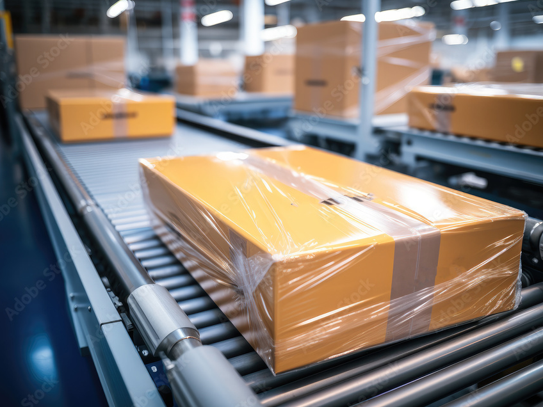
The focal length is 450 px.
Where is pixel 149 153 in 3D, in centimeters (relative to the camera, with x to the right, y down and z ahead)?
(-90, -37, 340)

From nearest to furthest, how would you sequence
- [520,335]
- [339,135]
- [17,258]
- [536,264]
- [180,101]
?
[520,335] < [536,264] < [17,258] < [339,135] < [180,101]

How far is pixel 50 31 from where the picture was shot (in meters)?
10.1

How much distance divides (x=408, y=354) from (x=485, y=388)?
0.18 meters

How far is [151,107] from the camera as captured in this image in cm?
382

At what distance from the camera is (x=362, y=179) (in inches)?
60.7

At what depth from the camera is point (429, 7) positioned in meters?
18.2

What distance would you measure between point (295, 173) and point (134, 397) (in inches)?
36.3

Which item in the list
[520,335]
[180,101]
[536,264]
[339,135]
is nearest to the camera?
[520,335]

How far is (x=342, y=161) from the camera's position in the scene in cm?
184

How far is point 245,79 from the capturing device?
8.23 meters

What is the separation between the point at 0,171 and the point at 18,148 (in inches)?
27.0

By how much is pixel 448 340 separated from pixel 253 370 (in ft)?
1.70

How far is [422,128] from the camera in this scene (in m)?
3.17

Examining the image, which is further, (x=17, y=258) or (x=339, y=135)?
(x=339, y=135)

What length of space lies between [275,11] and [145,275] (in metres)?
21.9

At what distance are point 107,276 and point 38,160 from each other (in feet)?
5.07

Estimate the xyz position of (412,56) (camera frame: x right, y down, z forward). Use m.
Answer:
(1.28, -1.34, 4.10)

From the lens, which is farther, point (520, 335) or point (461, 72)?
point (461, 72)

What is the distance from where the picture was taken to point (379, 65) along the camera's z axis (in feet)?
13.0

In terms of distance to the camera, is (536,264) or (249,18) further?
(249,18)

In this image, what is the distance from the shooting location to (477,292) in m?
1.17

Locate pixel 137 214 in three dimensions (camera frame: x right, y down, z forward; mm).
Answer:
(-616, 52, 2119)
